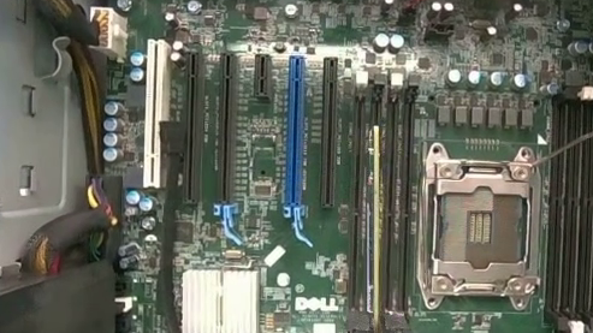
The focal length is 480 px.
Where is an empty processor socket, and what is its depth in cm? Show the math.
Pixel: (476, 230)
Edges: (477, 295), (479, 161)
Apparent size = √((479 − 477)² + (295 − 161)²) = 134 px
Real size ≈ 8.3 cm
Depth = focal length × real size ÷ apparent size = 480 × 8.3 ÷ 134 = 29.7 cm
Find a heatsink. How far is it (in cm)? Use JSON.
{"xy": [221, 303], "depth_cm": 28.3}
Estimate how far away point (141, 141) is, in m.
0.286
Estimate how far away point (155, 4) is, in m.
0.285
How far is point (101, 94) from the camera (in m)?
0.278
